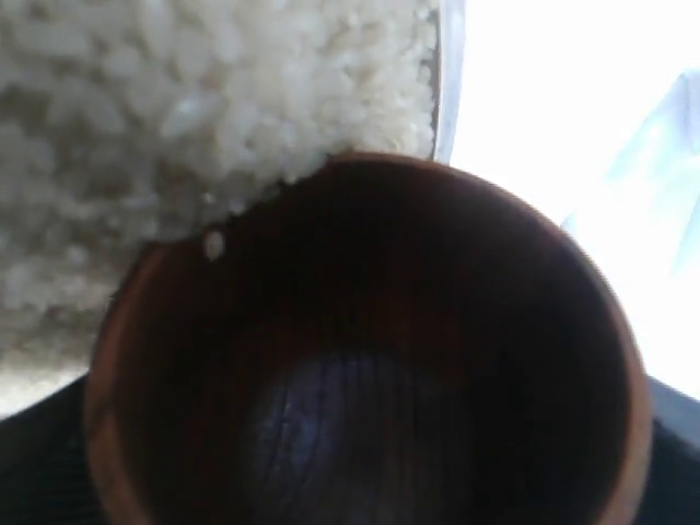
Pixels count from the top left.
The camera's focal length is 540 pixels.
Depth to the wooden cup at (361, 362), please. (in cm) Somewhere near 12.3 cm.
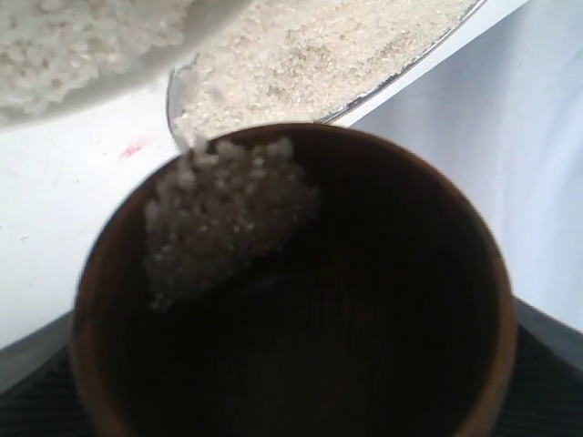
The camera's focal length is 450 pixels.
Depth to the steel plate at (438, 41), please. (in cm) Somewhere near 32.2 cm.
